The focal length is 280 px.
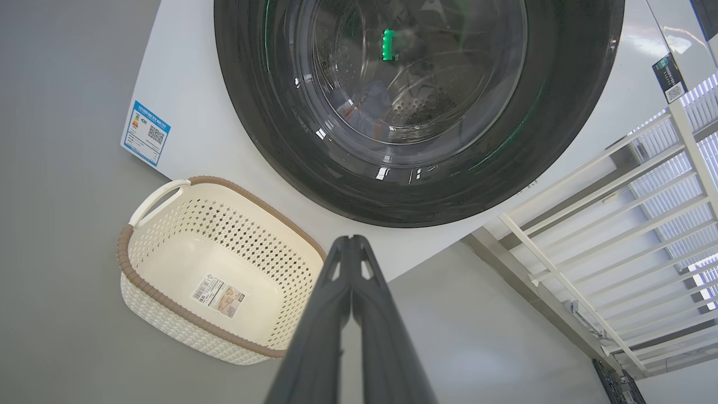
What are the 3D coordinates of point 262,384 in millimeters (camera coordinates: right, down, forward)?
(-147, 297, 422)

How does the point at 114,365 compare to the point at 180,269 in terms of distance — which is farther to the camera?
the point at 180,269

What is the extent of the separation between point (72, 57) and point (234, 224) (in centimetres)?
47.9

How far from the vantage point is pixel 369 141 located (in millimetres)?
435

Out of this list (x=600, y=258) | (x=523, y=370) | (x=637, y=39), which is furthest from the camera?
(x=600, y=258)

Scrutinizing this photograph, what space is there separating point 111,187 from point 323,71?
0.406 m

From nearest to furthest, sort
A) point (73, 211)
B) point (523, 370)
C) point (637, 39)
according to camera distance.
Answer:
point (637, 39), point (73, 211), point (523, 370)

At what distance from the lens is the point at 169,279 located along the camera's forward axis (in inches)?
16.77

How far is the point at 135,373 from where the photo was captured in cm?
33.8

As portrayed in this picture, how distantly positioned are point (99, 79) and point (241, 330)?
22.62 inches

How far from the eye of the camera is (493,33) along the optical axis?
1.062 feet

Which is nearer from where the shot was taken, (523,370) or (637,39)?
(637,39)

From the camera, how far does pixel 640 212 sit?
113.3 centimetres

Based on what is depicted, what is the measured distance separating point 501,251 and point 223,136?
145.5 centimetres

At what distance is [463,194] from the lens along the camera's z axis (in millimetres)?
402

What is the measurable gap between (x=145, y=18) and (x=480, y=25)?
33.90 inches

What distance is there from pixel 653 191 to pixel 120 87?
1765 millimetres

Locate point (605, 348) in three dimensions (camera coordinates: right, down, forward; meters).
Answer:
(1.472, 0.905, 1.541)

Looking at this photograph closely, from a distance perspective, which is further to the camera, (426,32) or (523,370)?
(523,370)

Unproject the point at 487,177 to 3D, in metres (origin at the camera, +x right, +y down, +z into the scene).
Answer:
(0.184, -0.025, 0.383)

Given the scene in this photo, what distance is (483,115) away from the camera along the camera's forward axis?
14.50 inches

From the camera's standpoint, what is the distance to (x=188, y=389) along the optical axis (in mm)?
362

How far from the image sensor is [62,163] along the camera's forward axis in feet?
1.367
